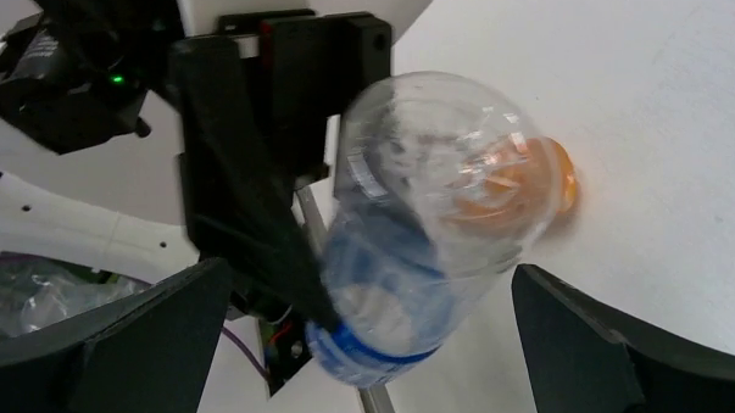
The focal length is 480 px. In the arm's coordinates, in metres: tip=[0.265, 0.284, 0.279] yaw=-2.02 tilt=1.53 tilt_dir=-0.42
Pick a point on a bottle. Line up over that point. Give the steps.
Bottle: at (447, 188)
Where the gripper would land: (439, 315)
Error right in the picture ≈ 0.028 m
Error up in the picture ≈ 0.023 m
Picture right, in the arm's axes = (cos(yaw), sin(yaw)) = (cos(-2.02), sin(-2.02)) = (-0.434, -0.901)
Picture up, in the arm's axes = (-sin(yaw), cos(yaw)) = (0.901, -0.434)
Move = error right × picture right + error up × picture up = 0.028 × (-0.434, -0.901) + 0.023 × (0.901, -0.434) = (0.009, -0.035) m
New position = tip + move = (0.265, 0.284) + (0.009, -0.035) = (0.274, 0.249) m
Length of the move = √(0.009² + (-0.035)²) = 0.036 m
Lined up already (within 0.02 m)? 0.036 ≥ 0.02, so no
